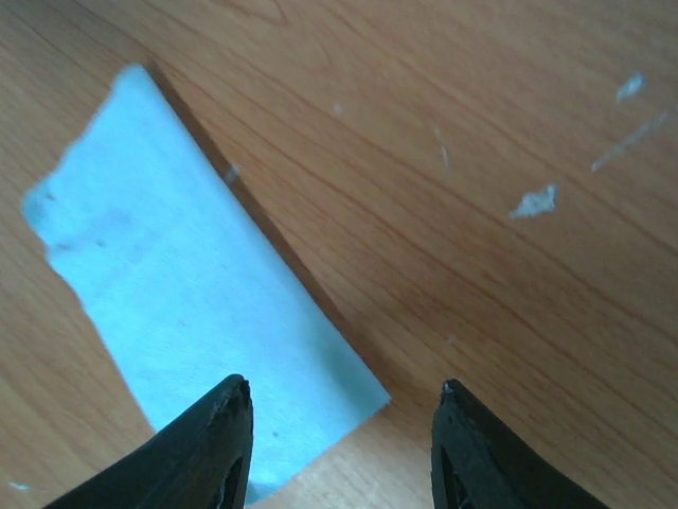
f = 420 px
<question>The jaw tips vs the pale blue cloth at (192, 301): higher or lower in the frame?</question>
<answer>lower</answer>
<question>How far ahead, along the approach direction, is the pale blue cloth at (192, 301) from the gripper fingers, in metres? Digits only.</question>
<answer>0.043</answer>
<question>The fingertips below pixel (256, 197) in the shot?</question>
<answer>yes</answer>
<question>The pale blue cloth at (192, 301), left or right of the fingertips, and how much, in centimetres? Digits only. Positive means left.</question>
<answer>+5.0</answer>
